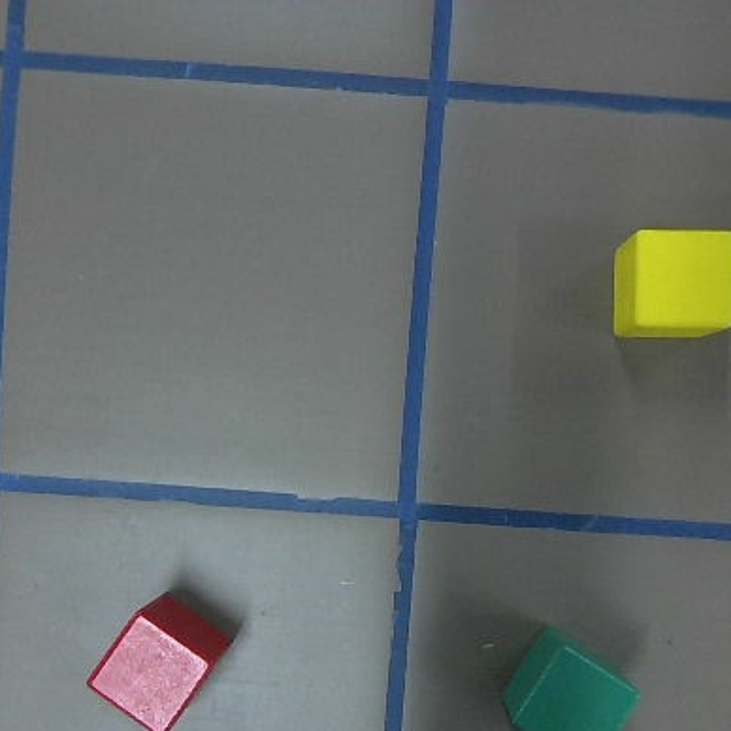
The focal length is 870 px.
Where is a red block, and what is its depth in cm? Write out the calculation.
Pixel: (164, 654)
Edge pixels: (124, 710), (195, 612)
Size in pixels = √((195 − 124)² + (710 − 612)²) = 121 px
Real size ≈ 6.5 cm
Depth = focal length × real size ÷ size in pixels = 870 × 6.5 ÷ 121 = 46.7 cm
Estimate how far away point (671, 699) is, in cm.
49.8
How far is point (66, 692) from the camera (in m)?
0.499
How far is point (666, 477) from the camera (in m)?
0.494
